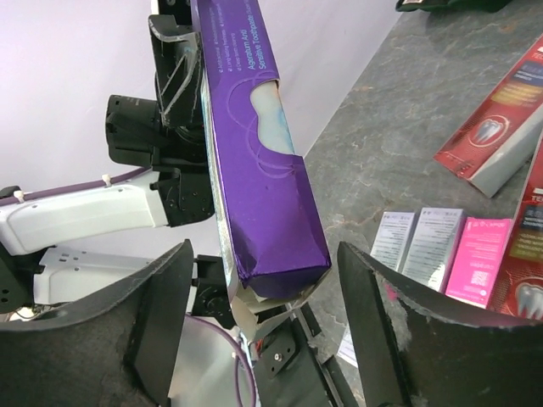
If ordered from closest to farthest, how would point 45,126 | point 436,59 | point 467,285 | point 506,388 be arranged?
point 506,388
point 467,285
point 436,59
point 45,126

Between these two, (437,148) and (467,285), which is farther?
(437,148)

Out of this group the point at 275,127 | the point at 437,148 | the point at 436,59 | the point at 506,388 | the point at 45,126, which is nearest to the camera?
the point at 506,388

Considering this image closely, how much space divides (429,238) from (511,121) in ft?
0.422

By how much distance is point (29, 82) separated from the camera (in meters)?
0.582

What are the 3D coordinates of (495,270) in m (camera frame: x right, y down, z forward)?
(0.181, 0.053, 0.262)

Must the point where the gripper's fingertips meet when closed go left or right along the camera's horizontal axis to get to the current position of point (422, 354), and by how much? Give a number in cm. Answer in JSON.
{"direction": "right", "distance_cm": 3.3}

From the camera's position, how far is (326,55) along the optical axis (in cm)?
68.8

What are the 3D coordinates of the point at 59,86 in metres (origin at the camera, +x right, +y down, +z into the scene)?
(-0.382, -0.215, 0.596)

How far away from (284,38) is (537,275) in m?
0.590

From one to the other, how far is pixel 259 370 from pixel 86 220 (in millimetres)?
330

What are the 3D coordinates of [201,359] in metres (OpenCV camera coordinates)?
(-0.140, 0.318, 0.672)

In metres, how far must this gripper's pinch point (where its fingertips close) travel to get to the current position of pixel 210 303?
0.330

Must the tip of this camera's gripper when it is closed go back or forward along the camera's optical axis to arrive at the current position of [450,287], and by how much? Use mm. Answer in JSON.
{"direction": "forward", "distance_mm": 137}

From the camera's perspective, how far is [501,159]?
0.977ft

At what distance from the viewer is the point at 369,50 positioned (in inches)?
26.45

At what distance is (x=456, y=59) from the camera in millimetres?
444

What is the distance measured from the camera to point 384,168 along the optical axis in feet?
1.551

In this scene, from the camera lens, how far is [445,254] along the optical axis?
11.76 inches

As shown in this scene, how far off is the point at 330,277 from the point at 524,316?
26.0 centimetres

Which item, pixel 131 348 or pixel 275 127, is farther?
pixel 275 127

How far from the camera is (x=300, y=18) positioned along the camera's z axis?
2.117 feet

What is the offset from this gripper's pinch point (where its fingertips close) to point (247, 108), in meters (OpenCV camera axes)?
(-0.009, -0.068, 0.015)

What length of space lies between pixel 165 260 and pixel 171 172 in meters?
0.277

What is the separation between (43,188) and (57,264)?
1.146ft

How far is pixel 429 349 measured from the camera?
6.5cm

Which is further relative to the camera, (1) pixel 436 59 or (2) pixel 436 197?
(1) pixel 436 59
